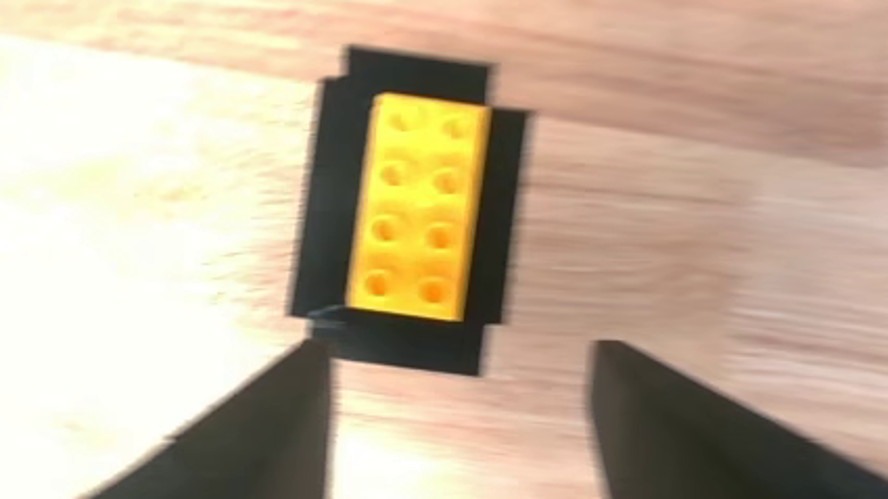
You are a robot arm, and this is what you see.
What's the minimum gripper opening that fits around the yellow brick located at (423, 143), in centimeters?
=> roughly 3.5 centimeters
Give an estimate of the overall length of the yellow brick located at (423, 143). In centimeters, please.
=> roughly 6.6 centimeters
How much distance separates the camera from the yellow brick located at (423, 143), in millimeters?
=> roughly 252 millimeters
